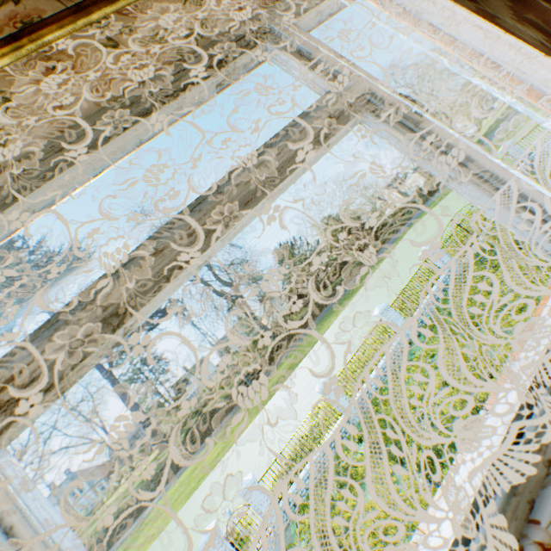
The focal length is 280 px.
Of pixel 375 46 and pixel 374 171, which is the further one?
pixel 374 171

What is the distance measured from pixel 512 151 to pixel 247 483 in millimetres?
27430

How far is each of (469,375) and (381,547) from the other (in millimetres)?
5435

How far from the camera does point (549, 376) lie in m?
0.81

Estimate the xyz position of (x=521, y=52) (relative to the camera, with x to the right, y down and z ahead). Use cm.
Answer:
(117, -106, 131)

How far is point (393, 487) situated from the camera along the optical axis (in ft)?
26.3

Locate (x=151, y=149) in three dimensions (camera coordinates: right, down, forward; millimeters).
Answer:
(-25925, -26467, 57812)

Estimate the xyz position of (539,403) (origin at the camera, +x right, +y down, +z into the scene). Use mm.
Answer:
(742, 360, 775)

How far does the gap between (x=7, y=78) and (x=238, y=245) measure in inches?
2692

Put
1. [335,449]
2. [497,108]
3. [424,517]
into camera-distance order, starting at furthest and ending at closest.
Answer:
[497,108] > [335,449] > [424,517]

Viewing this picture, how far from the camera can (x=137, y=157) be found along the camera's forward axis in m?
57.8

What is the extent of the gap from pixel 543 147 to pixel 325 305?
173 ft

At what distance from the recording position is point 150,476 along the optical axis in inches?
2271

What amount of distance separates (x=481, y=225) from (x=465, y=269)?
6.11 metres

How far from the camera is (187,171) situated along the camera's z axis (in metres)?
61.6

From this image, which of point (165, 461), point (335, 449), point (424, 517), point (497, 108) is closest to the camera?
point (424, 517)

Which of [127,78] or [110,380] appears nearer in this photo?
[127,78]

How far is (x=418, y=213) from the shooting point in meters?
60.2

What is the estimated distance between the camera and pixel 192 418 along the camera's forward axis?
6359cm

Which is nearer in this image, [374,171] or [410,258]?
[410,258]

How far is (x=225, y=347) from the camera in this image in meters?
68.7

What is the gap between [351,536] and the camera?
8234mm

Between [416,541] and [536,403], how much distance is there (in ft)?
1.80
